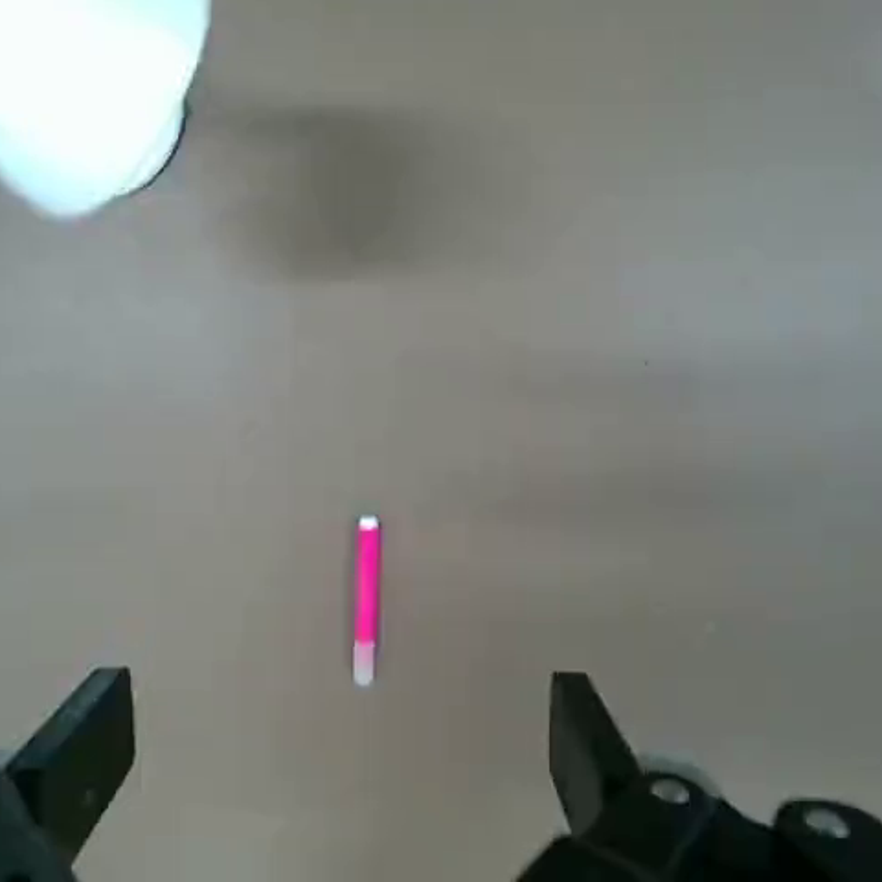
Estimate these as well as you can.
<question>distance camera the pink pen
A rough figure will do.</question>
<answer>About 0.55 m from the camera.</answer>
